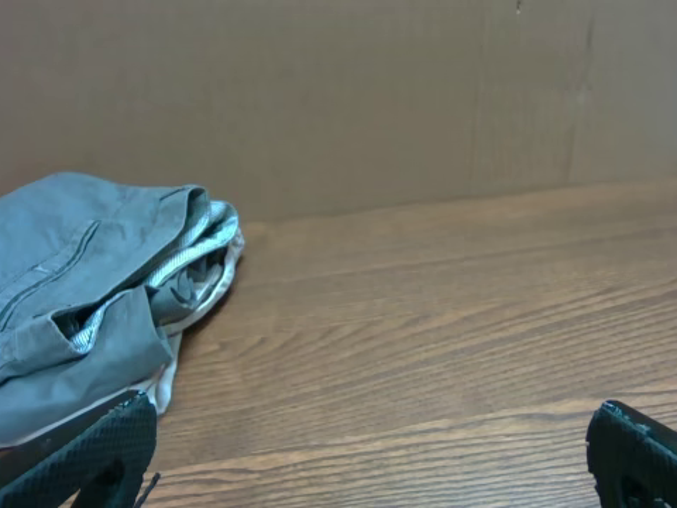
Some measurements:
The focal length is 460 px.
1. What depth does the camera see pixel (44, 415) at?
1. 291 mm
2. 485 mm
1
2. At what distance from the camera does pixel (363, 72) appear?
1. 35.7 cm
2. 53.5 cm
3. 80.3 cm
2
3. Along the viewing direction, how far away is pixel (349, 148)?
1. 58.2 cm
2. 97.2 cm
1
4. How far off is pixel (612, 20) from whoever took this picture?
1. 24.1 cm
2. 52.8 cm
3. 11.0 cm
2
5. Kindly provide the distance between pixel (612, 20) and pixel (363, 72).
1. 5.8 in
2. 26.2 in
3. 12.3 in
3
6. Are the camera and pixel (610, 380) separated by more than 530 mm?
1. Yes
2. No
2
